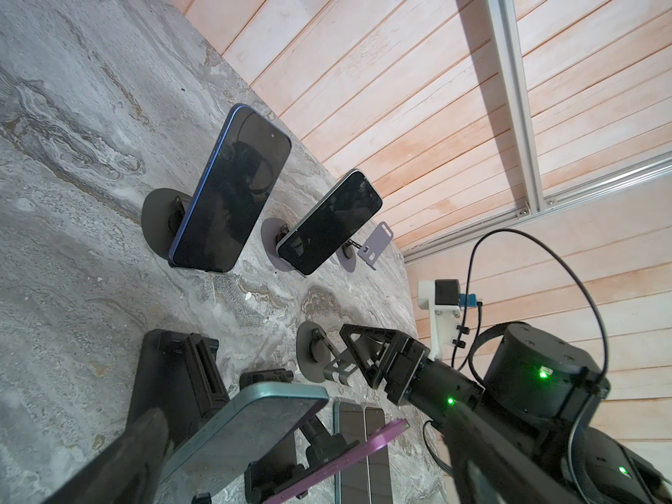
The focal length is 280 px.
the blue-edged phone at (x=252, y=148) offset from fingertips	left 2 inches; up 2 inches; forward 8 inches
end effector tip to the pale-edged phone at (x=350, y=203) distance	11 inches
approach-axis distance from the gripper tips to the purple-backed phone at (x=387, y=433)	3 inches
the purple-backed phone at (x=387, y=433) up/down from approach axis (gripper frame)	down 5 inches
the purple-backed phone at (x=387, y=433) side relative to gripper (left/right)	right
